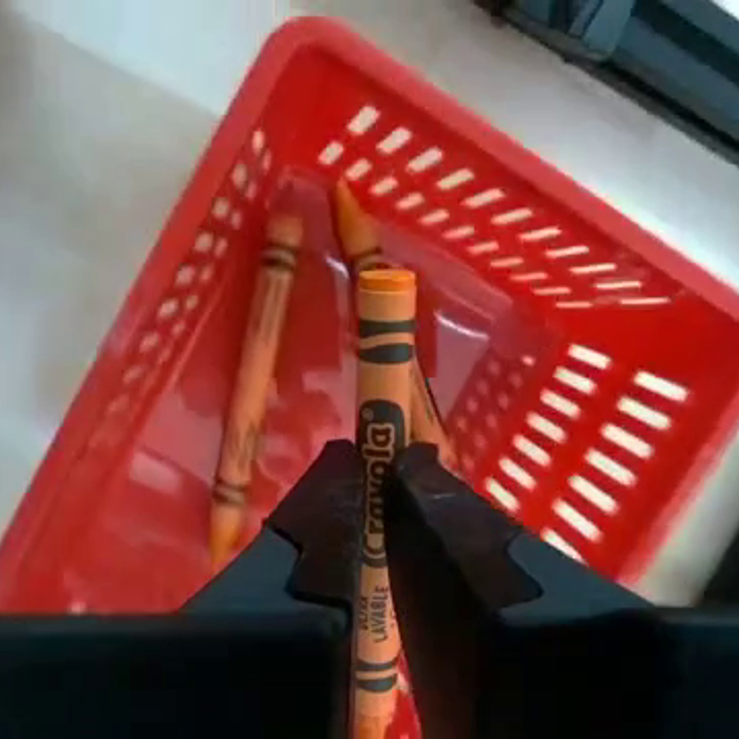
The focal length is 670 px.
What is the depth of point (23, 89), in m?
0.152
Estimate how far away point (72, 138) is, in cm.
15.5
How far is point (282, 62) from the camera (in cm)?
10.4
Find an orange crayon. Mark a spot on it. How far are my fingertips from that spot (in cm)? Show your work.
Where the fingertips would meet: pixel (384, 479), depth ~ 10.9 cm
Orange crayon: pixel (274, 286), depth ~ 16.1 cm
Ahead = object depth - fingertip depth = 16.1 - 10.9 = 5.2 cm
Right of the fingertips ~ -2.2 cm
Down from the fingertips ~ -3.8 cm
Straight-line distance = sqrt(ahead**2 + right**2 + down**2) = sqrt(5.2**2 + (-2.2)**2 + (-3.8)**2) = 6.8 cm
